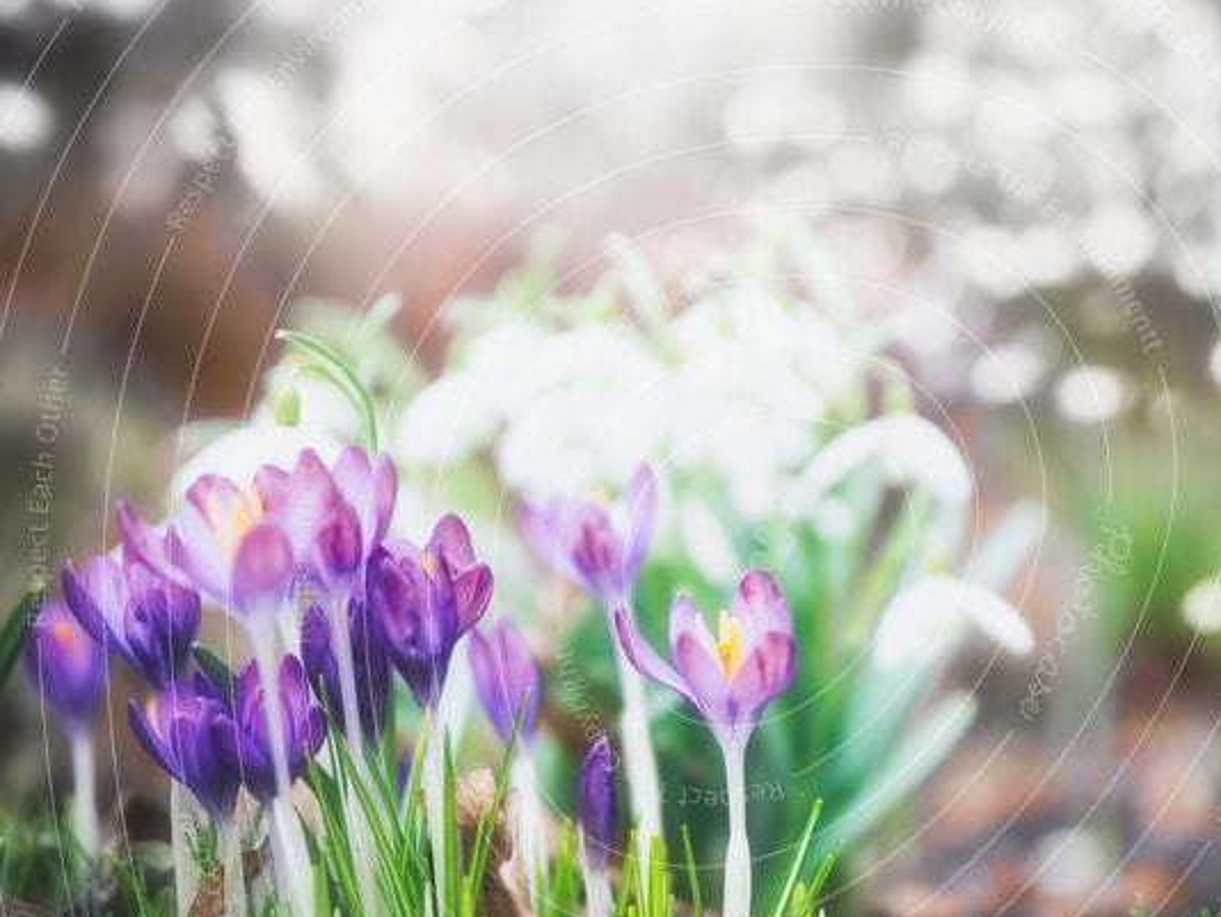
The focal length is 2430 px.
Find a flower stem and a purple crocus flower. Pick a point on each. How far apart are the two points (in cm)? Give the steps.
Flower stem: pixel (286, 817), depth ≈ 48.4 cm
Purple crocus flower: pixel (426, 602), depth ≈ 48.5 cm
Gap in the image plane ≈ 5.1 cm
Depth gap = 48.5 - 48.4 = 0.1 cm
Straight-line distance = sqrt(gap in the image plane^2 + depth gap^2) = sqrt(5.1^2 + 0.1^2) = 5.1 cm
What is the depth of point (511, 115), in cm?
49.4
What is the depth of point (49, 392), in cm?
49.2
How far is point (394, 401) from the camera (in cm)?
49.3
